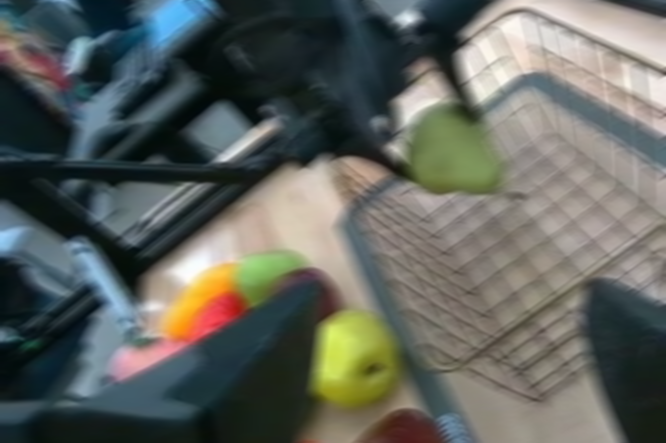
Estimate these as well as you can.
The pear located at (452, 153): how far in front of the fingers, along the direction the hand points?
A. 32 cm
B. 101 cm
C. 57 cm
A.
